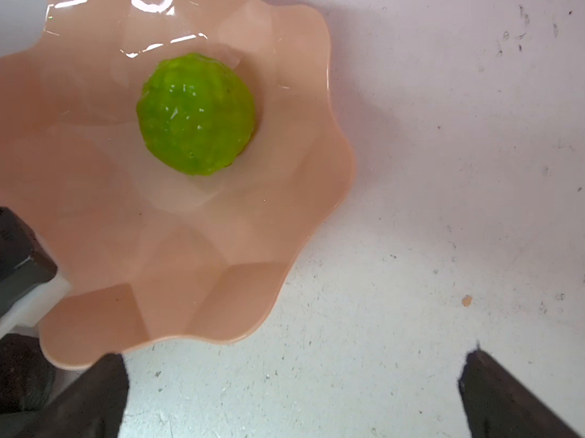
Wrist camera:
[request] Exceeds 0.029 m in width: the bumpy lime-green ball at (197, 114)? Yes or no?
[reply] Yes.
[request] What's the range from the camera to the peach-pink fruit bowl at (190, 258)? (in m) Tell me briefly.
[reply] The distance from the camera to the peach-pink fruit bowl at (190, 258) is 0.245 m.
